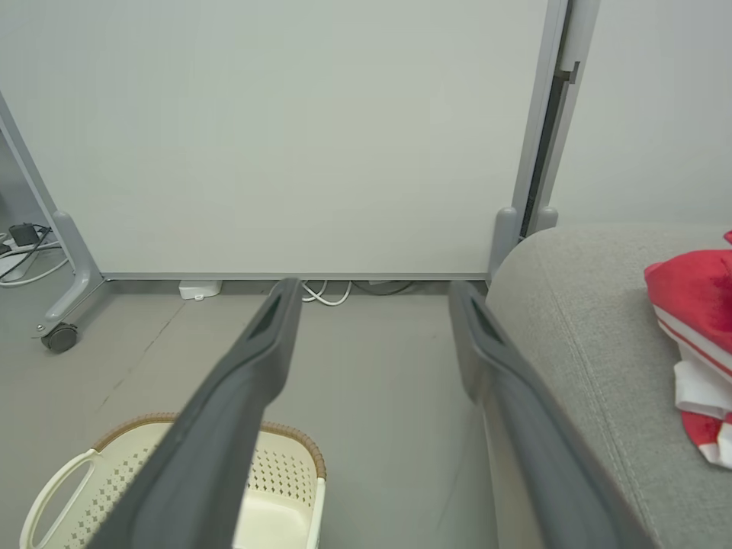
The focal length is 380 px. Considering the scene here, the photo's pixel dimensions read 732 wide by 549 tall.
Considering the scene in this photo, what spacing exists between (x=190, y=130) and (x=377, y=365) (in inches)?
22.18

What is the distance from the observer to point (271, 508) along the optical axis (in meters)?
0.513

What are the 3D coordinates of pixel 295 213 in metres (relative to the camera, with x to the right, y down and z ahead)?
(-0.146, -0.125, 0.770)

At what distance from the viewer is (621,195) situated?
0.693 m

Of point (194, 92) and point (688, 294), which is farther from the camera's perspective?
point (194, 92)

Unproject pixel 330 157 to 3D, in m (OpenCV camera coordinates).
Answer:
(-0.067, -0.219, 0.694)

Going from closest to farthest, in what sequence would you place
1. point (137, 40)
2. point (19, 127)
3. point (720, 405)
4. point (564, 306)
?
point (720, 405) → point (564, 306) → point (137, 40) → point (19, 127)

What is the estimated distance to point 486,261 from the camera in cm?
80.7

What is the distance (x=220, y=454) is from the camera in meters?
0.063

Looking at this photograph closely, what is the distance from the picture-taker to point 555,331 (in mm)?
332

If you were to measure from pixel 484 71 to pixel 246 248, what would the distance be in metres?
0.584

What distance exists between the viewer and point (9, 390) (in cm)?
71.8

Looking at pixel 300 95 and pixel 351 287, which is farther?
pixel 351 287

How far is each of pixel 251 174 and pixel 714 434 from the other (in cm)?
73.5

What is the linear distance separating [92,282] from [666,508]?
1.071 meters

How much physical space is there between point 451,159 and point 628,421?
54.2 cm

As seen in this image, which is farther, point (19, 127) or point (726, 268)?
point (19, 127)

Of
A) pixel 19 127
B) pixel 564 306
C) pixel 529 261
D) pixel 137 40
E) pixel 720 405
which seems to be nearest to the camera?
pixel 720 405

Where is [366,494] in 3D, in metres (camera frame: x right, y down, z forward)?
(0.000, 0.320, 0.537)

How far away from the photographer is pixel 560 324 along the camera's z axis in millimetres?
333

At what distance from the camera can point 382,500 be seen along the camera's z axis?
1.737 feet

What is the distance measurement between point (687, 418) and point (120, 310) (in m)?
1.046

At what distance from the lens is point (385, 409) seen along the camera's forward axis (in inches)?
25.60
